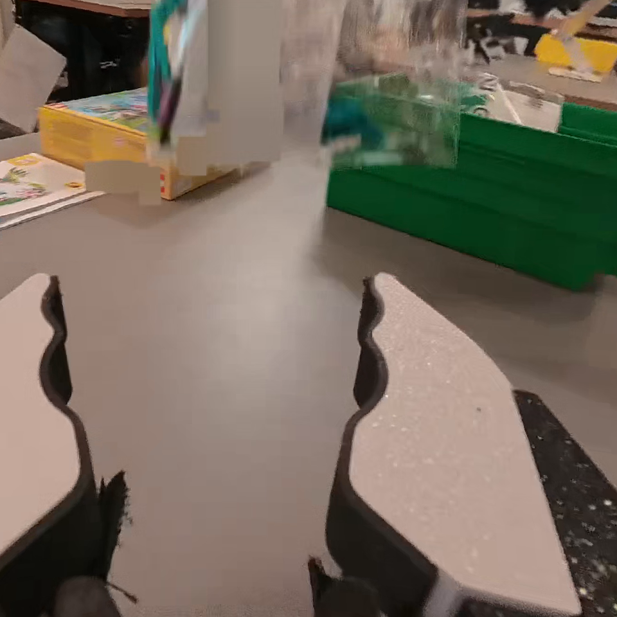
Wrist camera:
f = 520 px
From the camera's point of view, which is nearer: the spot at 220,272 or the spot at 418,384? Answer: Looks like the spot at 418,384.
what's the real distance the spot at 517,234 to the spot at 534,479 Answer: Around 484 millimetres, point to point.
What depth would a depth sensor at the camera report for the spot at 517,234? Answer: Approximately 530 millimetres.
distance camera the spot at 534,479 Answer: Around 81 millimetres.
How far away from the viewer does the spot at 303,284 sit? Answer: About 445 millimetres from the camera.
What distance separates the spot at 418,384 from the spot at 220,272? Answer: Just about 353 millimetres.
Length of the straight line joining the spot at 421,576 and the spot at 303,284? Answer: Just about 382 millimetres.
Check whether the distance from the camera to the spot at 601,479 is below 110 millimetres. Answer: Yes
